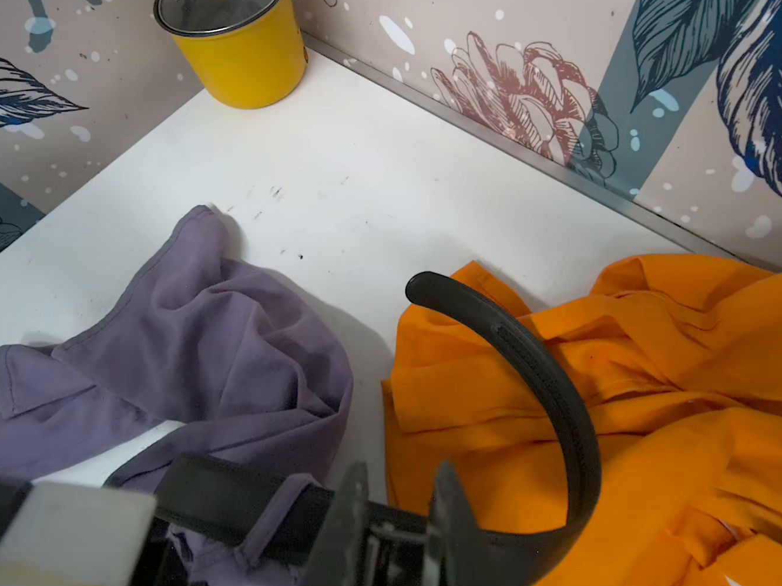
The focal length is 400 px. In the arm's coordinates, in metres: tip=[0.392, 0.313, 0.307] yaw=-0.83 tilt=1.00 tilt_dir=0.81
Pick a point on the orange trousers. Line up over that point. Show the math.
Orange trousers: pixel (723, 396)
Spot straight below the gripper: (433, 500)
Offset right in the picture ≈ 0.223 m
Offset up in the picture ≈ 0.066 m
Picture right, in the arm's axes = (cos(yaw), sin(yaw)) = (cos(-0.83), sin(-0.83)) = (0.675, -0.738)
Picture up, in the arm's axes = (-sin(yaw), cos(yaw)) = (0.738, 0.675)
Move = offset right × picture right + offset up × picture up = 0.223 × (0.675, -0.738) + 0.066 × (0.738, 0.675) = (0.199, -0.120) m
Goal = tip + move = (0.392, 0.313) + (0.199, -0.120) = (0.591, 0.193) m
Length of the move = √(0.199² + (-0.120)²) = 0.232 m
Lined up to begin with (within 0.02 m)? 0.232 ≥ 0.02, so no
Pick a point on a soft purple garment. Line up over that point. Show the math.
Soft purple garment: pixel (217, 347)
Spot straight below the gripper: (433, 500)
Offset right in the picture ≈ -0.201 m
Offset up in the picture ≈ 0.116 m
Picture right, in the arm's axes = (cos(yaw), sin(yaw)) = (cos(-0.83), sin(-0.83)) = (0.675, -0.738)
Picture up, in the arm's axes = (-sin(yaw), cos(yaw)) = (0.738, 0.675)
Move = offset right × picture right + offset up × picture up = -0.201 × (0.675, -0.738) + 0.116 × (0.738, 0.675) = (-0.050, 0.227) m
Goal = tip + move = (0.392, 0.313) + (-0.050, 0.227) = (0.342, 0.540) m
Length of the move = √((-0.050)² + 0.227²) = 0.232 m
Lined up to begin with (within 0.02 m)? 0.232 ≥ 0.02, so no
